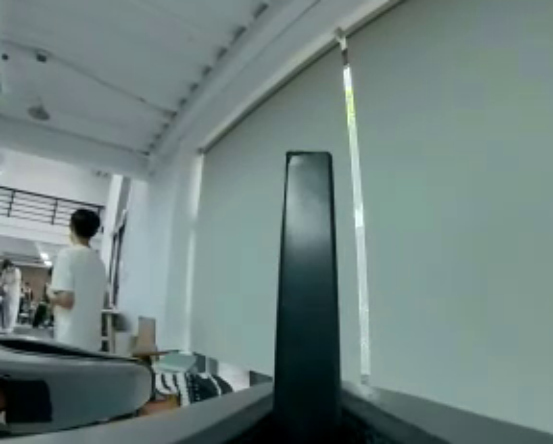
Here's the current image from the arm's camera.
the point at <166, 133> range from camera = 3.1 m
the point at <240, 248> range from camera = 2.0 m
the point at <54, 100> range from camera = 2.5 m
